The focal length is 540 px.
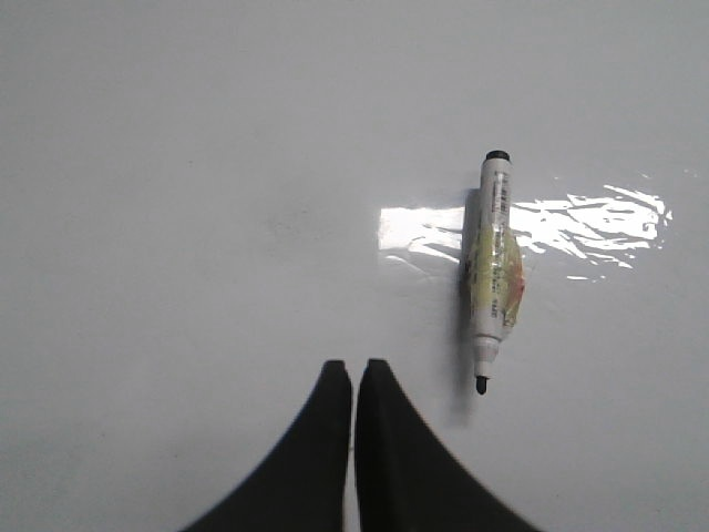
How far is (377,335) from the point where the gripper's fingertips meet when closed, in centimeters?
16.2

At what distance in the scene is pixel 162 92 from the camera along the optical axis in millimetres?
333

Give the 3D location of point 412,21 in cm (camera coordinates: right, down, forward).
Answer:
(3.8, -14.5, 36.0)

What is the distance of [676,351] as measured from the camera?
0.28 meters

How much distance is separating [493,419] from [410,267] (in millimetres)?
86

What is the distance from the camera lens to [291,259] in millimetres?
292

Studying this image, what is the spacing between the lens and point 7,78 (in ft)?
1.09

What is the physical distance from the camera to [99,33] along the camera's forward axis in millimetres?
347

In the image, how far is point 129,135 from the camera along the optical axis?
320mm

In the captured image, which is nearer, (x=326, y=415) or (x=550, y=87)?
(x=326, y=415)

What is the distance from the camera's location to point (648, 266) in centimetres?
29.9

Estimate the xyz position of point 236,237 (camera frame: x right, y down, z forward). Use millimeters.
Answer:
(-64, -3, 296)

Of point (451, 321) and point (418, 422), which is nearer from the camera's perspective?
point (418, 422)

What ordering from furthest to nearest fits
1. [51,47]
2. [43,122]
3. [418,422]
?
[51,47]
[43,122]
[418,422]

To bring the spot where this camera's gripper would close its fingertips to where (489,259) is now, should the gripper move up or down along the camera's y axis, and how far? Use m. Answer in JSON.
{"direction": "up", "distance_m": 0.025}

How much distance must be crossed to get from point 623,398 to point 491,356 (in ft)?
0.24

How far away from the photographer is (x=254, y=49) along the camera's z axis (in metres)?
0.35

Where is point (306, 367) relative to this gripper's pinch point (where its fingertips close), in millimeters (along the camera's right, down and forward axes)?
(-24, 28, 152)

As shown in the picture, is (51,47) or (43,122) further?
(51,47)

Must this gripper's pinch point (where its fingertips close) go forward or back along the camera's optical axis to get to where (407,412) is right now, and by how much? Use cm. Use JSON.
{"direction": "back", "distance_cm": 2.6}

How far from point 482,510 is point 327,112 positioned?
29.0cm

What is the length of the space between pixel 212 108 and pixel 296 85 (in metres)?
0.05

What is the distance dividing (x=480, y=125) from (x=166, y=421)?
0.24m

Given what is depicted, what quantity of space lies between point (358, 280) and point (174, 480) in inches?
4.97

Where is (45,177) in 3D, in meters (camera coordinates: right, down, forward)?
(-0.172, -0.037, 0.306)

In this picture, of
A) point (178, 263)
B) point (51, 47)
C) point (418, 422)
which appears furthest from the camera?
point (51, 47)

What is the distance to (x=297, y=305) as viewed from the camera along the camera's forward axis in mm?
282
